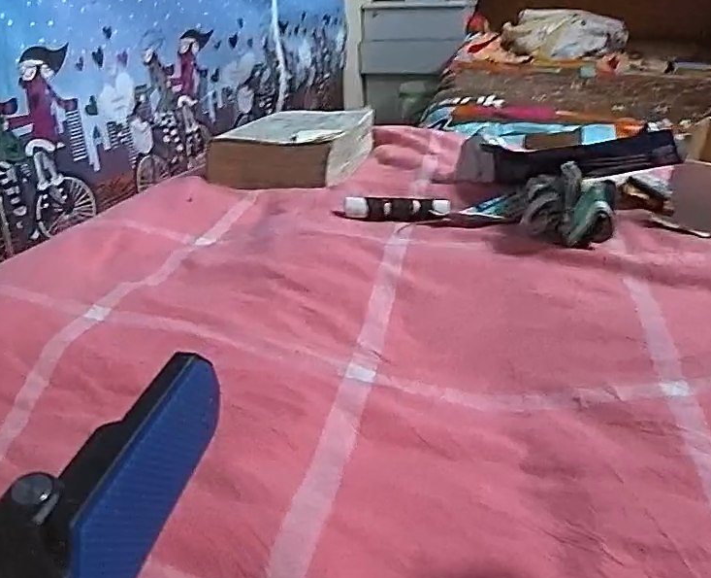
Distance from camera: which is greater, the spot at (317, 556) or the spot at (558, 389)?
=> Probably the spot at (558, 389).
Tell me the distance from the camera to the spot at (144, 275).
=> About 258 mm.
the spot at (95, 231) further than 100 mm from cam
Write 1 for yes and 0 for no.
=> 1
